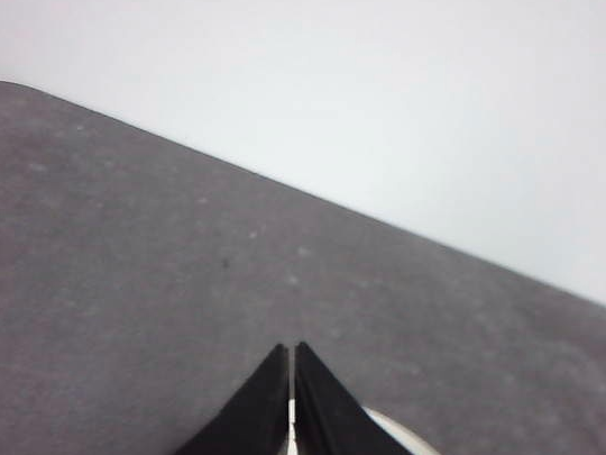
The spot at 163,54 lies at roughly 673 mm from the camera.
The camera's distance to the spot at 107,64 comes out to 674 mm.
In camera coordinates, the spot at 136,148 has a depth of 661 mm.
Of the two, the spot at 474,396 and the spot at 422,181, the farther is the spot at 422,181.
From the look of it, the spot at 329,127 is 737 mm from the camera.
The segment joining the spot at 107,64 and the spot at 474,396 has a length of 597 mm.
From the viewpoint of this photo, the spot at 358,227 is 753 mm away.
